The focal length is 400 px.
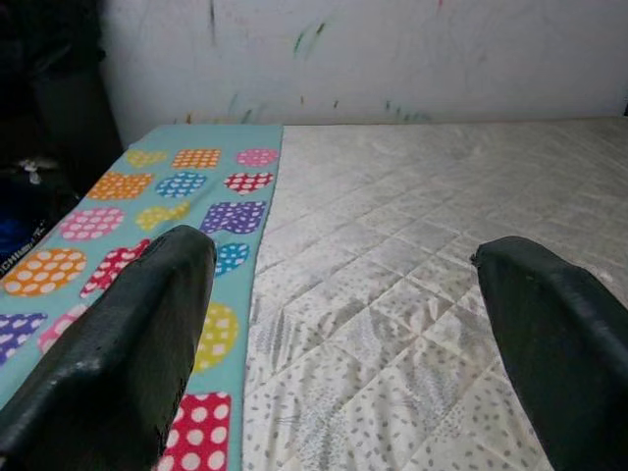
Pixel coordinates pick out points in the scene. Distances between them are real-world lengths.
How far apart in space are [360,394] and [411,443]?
0.264 ft

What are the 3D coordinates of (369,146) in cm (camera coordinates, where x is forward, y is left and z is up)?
(121.1, -16.1, 26.2)

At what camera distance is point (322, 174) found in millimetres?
1050

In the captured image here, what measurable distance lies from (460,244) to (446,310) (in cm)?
19.2

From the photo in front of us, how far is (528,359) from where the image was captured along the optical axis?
0.268 feet

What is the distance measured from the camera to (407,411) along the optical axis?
0.482m

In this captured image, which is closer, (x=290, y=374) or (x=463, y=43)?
(x=290, y=374)

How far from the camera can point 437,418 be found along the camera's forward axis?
1.554ft

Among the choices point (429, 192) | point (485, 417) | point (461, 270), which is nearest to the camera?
point (485, 417)

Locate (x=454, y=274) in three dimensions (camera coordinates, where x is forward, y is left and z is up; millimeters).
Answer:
(696, -241, -71)

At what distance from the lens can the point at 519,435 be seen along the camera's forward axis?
1.488 feet

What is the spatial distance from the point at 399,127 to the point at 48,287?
1.102 metres

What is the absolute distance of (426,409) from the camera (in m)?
0.483

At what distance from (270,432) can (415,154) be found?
35.30 inches

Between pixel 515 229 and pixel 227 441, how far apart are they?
66.9 centimetres

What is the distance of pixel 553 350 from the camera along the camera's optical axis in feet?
0.239

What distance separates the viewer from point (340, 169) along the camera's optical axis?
1073 mm

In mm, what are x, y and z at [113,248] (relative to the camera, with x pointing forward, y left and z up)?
(773, 394, -30)

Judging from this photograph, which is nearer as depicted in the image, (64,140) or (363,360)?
(363,360)

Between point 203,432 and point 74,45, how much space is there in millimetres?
1037

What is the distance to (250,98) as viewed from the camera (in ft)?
4.482

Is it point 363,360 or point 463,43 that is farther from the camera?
point 463,43

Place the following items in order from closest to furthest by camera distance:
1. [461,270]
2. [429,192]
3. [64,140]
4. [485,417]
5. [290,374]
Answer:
[485,417]
[290,374]
[461,270]
[429,192]
[64,140]
